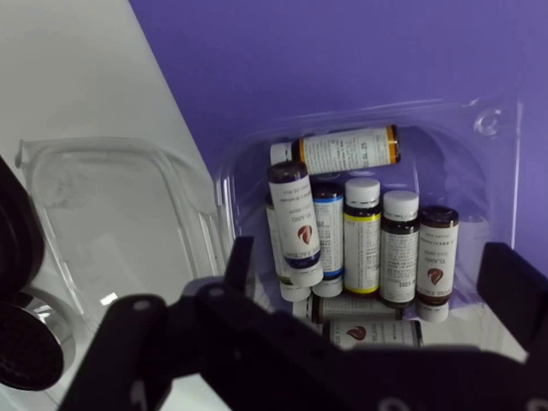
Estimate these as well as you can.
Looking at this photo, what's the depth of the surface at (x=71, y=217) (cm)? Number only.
33.0
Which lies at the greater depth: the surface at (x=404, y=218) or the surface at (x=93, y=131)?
surface at (x=93, y=131)
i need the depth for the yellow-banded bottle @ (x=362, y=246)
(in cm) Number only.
26.5
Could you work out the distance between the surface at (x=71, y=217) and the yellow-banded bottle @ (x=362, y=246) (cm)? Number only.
22.3
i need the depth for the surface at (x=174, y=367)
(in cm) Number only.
11.5
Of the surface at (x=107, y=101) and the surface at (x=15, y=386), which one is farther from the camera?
surface at (x=15, y=386)
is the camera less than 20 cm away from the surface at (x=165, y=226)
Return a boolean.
false
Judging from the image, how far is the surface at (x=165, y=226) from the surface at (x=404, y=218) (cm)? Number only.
17.4
